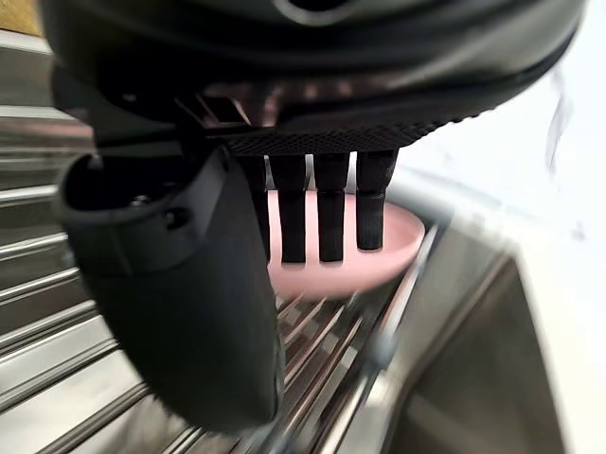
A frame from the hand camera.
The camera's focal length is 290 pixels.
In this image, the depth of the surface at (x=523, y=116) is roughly 34.3 centimeters.
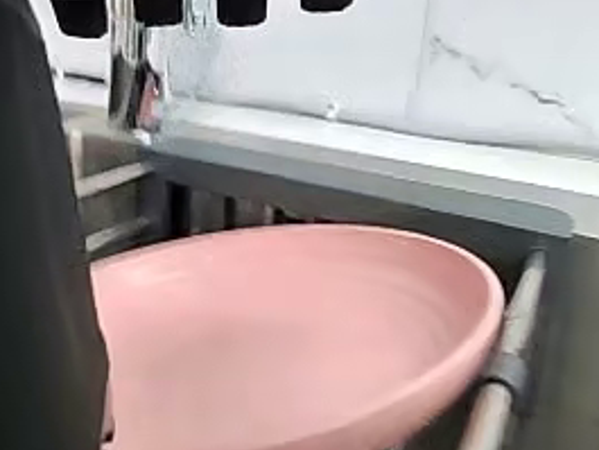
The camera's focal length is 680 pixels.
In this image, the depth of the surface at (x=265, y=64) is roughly 50.5 centimeters.
